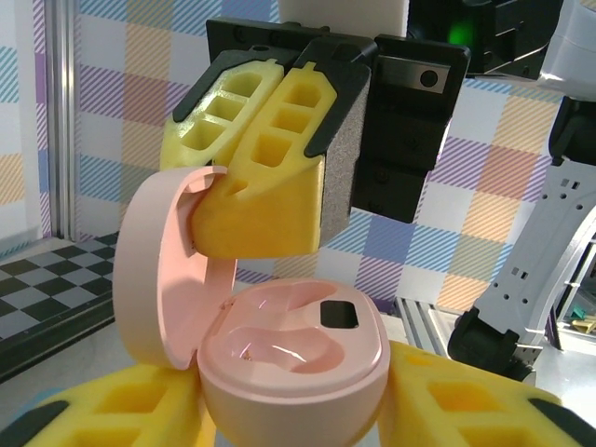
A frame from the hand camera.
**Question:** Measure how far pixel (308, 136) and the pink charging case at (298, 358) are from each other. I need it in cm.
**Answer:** roughly 6 centimetres

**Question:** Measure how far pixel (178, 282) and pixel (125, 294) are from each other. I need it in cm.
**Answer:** roughly 2 centimetres

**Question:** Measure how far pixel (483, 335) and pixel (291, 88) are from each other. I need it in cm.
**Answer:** roughly 40 centimetres

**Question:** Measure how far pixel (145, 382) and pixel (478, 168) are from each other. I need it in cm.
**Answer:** roughly 73 centimetres

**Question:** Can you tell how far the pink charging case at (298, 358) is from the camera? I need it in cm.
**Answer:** roughly 7 centimetres

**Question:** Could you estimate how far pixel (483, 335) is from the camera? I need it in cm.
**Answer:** roughly 41 centimetres

